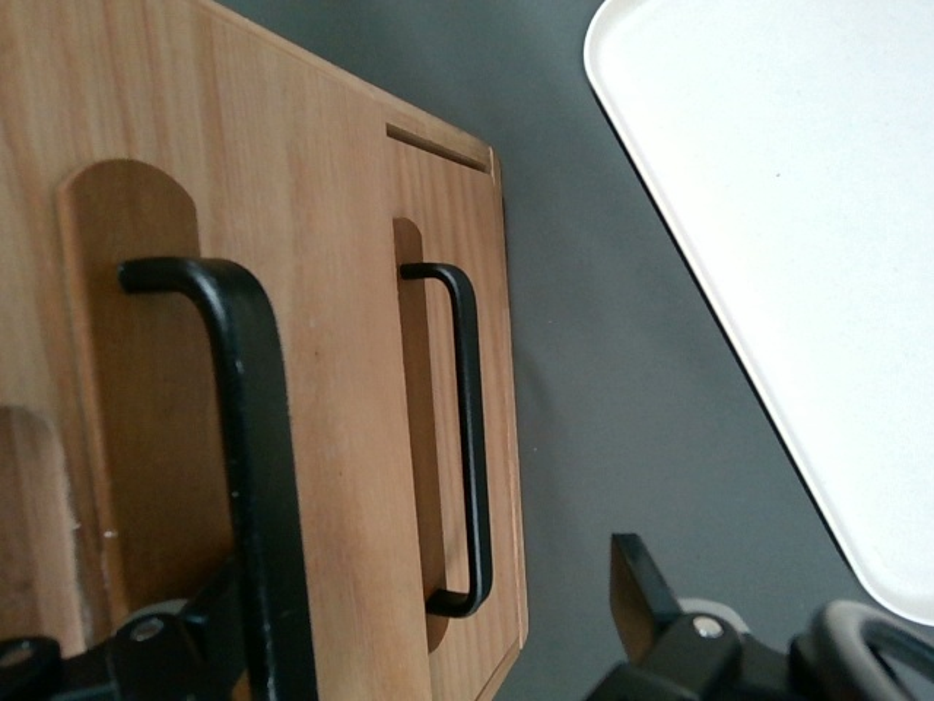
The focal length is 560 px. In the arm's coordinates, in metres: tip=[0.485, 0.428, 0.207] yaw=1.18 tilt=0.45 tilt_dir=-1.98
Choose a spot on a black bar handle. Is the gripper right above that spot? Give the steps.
Black bar handle: at (235, 307)
Where the gripper would land: (615, 393)
Error right in the picture ≈ -0.025 m
Error up in the picture ≈ 0.068 m
Picture right, in the arm's axes = (cos(yaw), sin(yaw)) = (cos(1.18), sin(1.18)) = (0.381, 0.925)
Picture up, in the arm's axes = (-sin(yaw), cos(yaw)) = (-0.925, 0.381)
Move = error right · picture right + error up · picture up = -0.025 · (0.381, 0.925) + 0.068 · (-0.925, 0.381) = (-0.072, 0.003) m
New position = tip + move = (0.485, 0.428) + (-0.072, 0.003) = (0.413, 0.431) m
Distance to move = √((-0.072)² + 0.003²) = 0.072 m
Lined up (within 0.02 m)? 0.072 ≥ 0.02, so no
